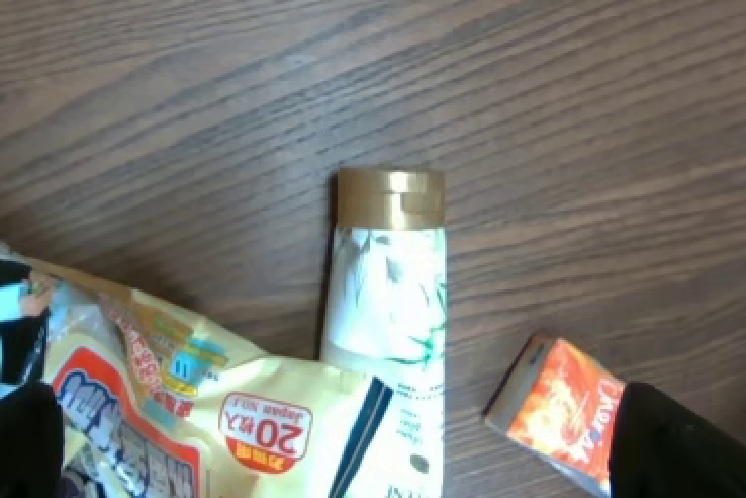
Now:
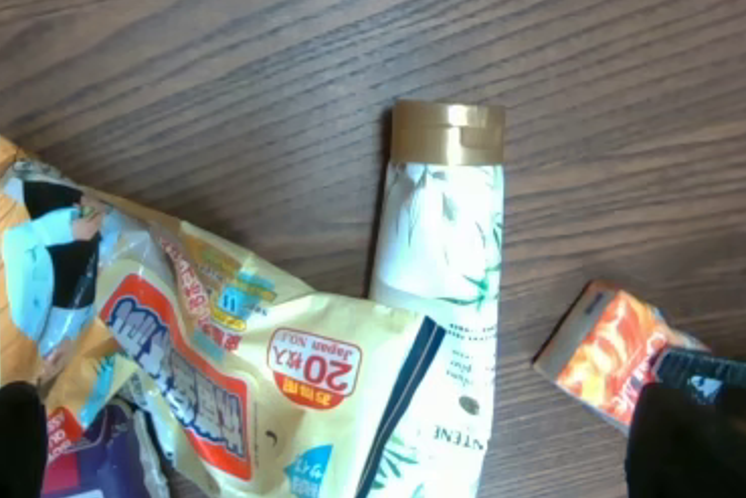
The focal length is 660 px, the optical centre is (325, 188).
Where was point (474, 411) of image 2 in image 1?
[424, 470]
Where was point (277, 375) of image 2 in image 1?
[230, 440]
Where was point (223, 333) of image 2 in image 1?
[175, 399]
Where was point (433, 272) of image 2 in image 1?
[380, 333]
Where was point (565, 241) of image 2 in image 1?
[508, 296]
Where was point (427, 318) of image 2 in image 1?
[375, 379]
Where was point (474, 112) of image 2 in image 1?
[414, 178]
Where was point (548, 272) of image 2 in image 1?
[494, 326]
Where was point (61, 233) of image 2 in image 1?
[9, 309]
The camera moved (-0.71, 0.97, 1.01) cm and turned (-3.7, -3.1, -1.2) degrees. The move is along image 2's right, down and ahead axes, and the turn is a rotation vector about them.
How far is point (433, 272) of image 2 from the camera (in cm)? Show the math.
Same point in image 1: (380, 333)
Lens distortion: small
Corrected for the turn = (380, 333) rotated by (3.7, 3.1, 1.2) degrees = (413, 291)
Shift in x = 413 − 433 = -20 px
Pixels from centre = 413 − 325 = 88 px
Depth = (focal length × move right − pixels from centre × move ahead) / shift = (660 × (-0.71) − 88 × 1.01) / (-20) = (-468.6 − 88.88) / (-20) = -557.48 / (-20) = 27.9 cm
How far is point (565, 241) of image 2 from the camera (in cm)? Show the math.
Same point in image 1: (508, 296)
Lens distortion: small
Corrected for the turn = (508, 296) rotated by (3.7, 3.1, 1.2) degrees = (543, 258)
Shift in x = 543 − 565 = -22 px
Pixels from centre = 543 − 325 = 218 px
Depth = (focal length × move right − pixels from centre × move ahead) / shift = (660 × (-0.71) − 218 × 1.01) / (-22) = (-468.6 − 220.18) / (-22) = -688.78 / (-22) = 31.3 cm
